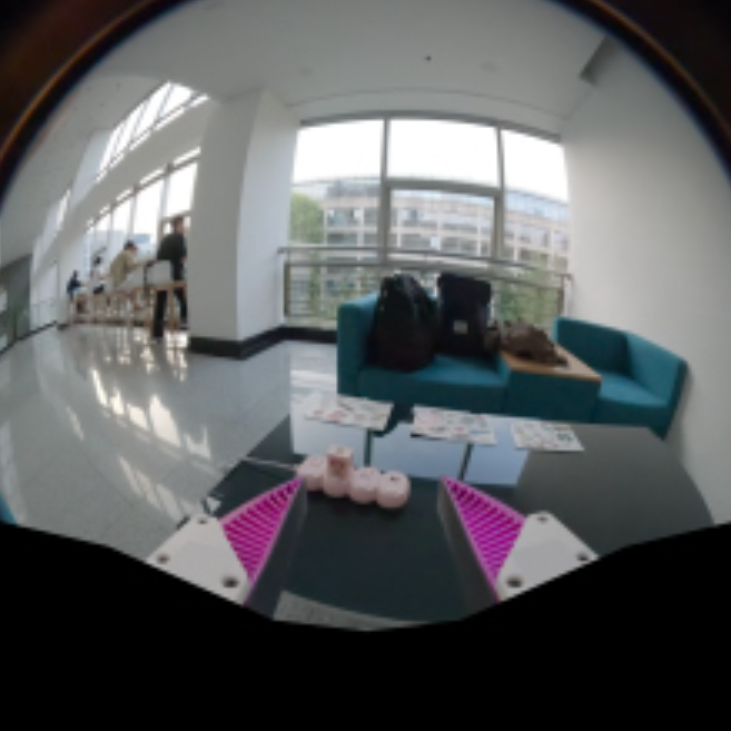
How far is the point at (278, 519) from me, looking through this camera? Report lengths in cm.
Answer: It's roughly 11.0 cm from the lens.
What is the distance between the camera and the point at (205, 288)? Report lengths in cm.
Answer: The camera is 260.4 cm from the point at (205, 288).
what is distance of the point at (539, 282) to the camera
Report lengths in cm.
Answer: 256.2 cm, roughly.
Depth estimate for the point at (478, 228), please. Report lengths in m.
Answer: Approximately 2.658 m.
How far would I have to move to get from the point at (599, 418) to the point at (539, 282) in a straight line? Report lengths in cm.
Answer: It comes to 210.5 cm.
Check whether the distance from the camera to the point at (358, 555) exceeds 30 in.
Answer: No.
